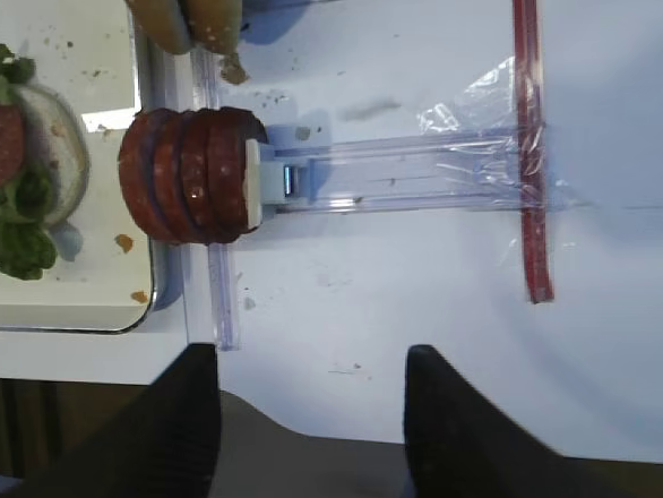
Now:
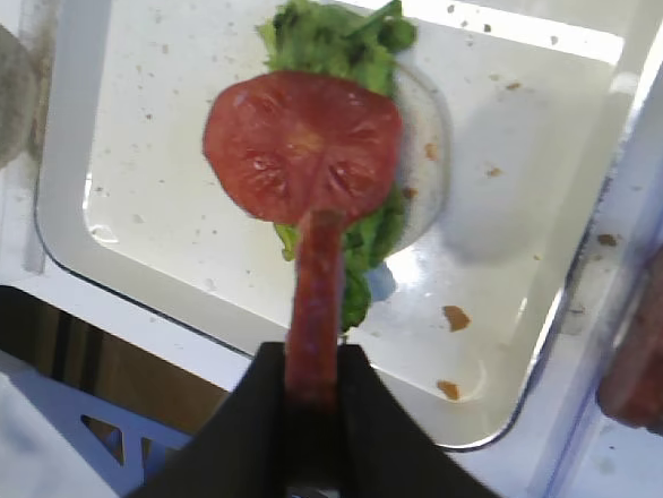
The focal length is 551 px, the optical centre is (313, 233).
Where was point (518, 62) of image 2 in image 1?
[93, 58]
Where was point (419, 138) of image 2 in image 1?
[46, 125]
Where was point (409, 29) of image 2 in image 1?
[26, 62]
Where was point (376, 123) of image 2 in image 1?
[3, 123]
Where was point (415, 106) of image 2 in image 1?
[36, 106]
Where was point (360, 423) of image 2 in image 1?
on the gripper
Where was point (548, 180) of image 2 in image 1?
hidden
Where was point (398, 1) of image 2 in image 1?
[1, 44]
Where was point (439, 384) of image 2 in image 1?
[132, 296]
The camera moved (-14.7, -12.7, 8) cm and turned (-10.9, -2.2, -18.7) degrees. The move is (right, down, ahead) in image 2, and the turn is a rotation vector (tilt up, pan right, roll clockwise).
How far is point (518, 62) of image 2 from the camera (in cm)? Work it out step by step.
Same point in image 1: (93, 58)
Lens distortion: small
Corrected for the turn = (93, 58) rotated by (10.9, 2.2, 18.7) degrees = (188, -127)
Shift in x = 188 - 518 = -330 px
Pixels from centre = 188 - 313 = -125 px
Depth = (focal length * move right - pixels from centre * move ahead) / shift = (551 * (-14.7) - (-125) * 8) / (-330) = (-8099.7 - (-1000)) / (-330) = -7099.7 / (-330) = 21.5 cm
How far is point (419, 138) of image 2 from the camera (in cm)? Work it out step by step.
Same point in image 1: (46, 125)
Lens distortion: small
Corrected for the turn = (46, 125) rotated by (10.9, 2.2, 18.7) degrees = (122, -68)
Shift in x = 122 - 419 = -297 px
Pixels from centre = 122 - 313 = -191 px
Depth = (focal length * move right - pixels from centre * move ahead) / shift = (551 * (-14.7) - (-191) * 8) / (-297) = (-8099.7 - (-1528)) / (-297) = -6571.7 / (-297) = 22.1 cm
